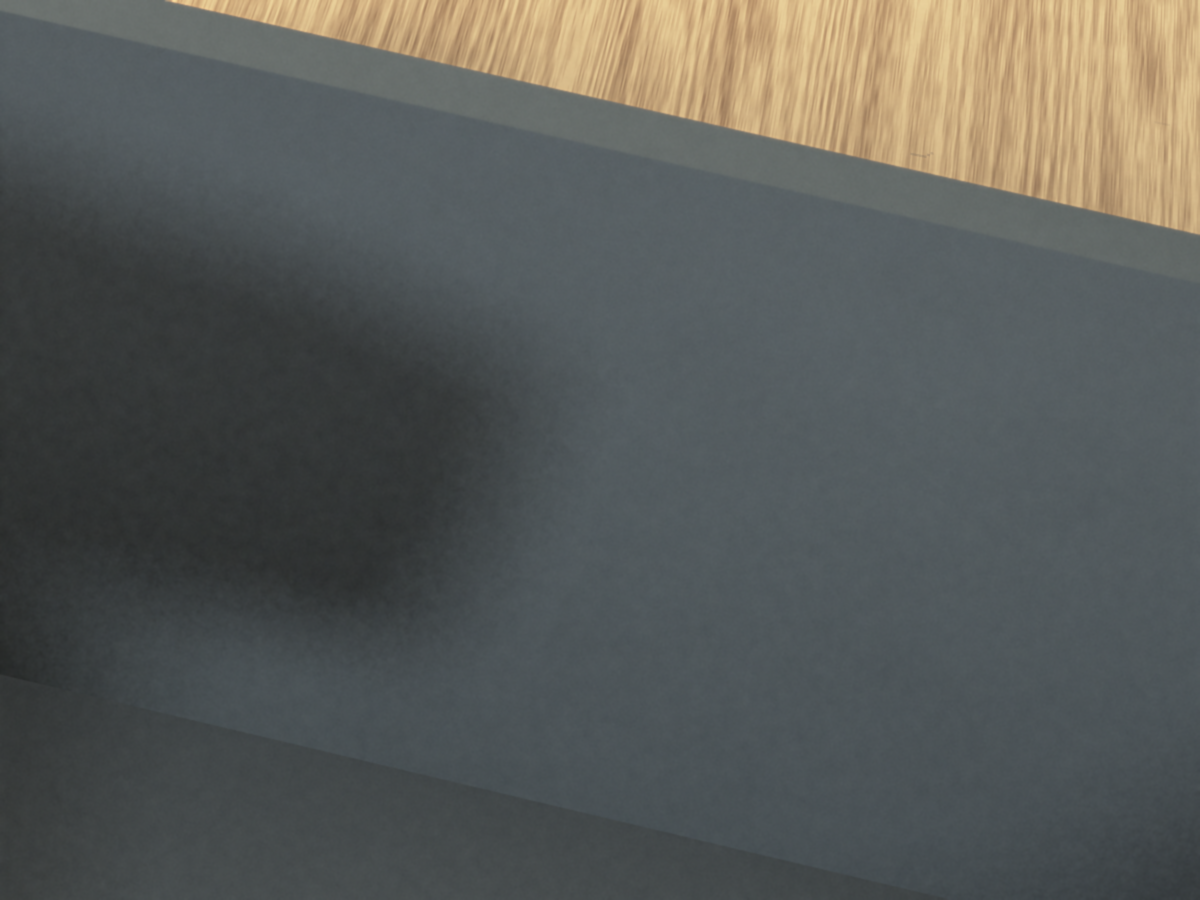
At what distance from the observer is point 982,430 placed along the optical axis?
33.4cm

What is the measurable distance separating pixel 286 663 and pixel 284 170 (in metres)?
0.12

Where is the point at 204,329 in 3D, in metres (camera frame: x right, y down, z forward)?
(-0.057, -0.017, 0.352)

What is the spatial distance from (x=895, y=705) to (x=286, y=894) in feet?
0.37

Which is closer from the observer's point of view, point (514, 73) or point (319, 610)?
point (319, 610)

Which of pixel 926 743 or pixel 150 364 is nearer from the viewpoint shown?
pixel 150 364

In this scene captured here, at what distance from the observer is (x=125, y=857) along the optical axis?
423 mm

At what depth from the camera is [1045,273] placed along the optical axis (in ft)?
1.01

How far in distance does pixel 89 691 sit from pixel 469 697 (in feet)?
0.24

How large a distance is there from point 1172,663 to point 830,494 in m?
0.06

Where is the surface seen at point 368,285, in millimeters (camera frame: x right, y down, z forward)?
(-32, -23, 337)

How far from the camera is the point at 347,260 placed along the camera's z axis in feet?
1.09

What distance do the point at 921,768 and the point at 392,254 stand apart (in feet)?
0.45

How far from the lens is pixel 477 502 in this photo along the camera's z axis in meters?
0.37

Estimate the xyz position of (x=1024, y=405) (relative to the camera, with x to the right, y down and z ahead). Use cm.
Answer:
(5.7, -0.6, 32.8)

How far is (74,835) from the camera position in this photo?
1.393ft

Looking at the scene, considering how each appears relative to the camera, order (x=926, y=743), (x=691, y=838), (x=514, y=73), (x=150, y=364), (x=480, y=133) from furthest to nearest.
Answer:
(x=514, y=73) > (x=691, y=838) > (x=926, y=743) > (x=150, y=364) > (x=480, y=133)

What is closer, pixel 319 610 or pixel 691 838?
pixel 319 610

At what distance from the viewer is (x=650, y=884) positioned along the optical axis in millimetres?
431

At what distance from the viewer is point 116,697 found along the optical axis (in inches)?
17.33

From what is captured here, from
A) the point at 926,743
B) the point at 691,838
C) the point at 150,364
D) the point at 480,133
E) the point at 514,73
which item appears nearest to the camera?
the point at 480,133

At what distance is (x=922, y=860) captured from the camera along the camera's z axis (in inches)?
16.83

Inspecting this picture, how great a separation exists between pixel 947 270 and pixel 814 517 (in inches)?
2.28
